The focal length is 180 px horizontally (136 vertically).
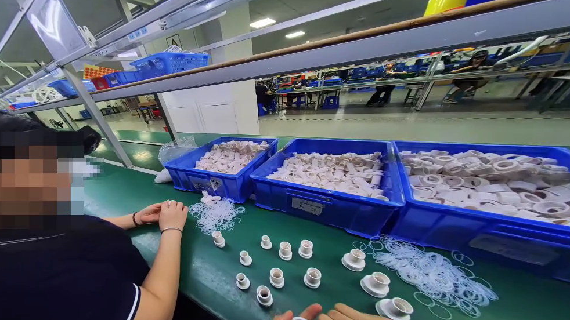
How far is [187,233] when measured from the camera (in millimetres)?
510

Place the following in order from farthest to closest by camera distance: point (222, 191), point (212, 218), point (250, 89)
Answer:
point (250, 89) > point (222, 191) > point (212, 218)

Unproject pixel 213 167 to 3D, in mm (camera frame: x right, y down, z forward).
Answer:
(-323, 47, 793)

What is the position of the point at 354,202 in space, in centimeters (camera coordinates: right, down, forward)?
(15.0, 13.3, 50.2)

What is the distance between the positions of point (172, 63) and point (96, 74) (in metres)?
0.423

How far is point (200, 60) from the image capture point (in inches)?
28.35

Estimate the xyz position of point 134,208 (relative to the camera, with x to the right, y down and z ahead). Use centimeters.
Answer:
(-61.3, 27.8, 60.3)

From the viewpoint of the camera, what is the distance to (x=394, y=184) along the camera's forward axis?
581 mm

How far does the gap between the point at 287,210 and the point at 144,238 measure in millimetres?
494

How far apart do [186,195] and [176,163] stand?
8.09 inches

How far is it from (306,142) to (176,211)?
0.727 meters

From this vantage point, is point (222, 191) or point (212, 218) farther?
point (222, 191)

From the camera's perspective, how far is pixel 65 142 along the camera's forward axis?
0.794 ft

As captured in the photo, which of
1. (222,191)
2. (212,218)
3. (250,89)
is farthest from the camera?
(250,89)

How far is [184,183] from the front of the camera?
2.210 ft

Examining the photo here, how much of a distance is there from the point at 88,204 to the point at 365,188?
1068 millimetres

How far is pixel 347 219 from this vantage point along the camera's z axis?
0.556 m

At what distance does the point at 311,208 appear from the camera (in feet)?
1.892

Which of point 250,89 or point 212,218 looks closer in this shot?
point 212,218

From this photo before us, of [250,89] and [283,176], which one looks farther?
[250,89]

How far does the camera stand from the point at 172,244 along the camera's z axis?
0.395 meters

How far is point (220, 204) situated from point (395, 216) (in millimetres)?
478

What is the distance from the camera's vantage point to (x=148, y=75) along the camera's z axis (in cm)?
62.5
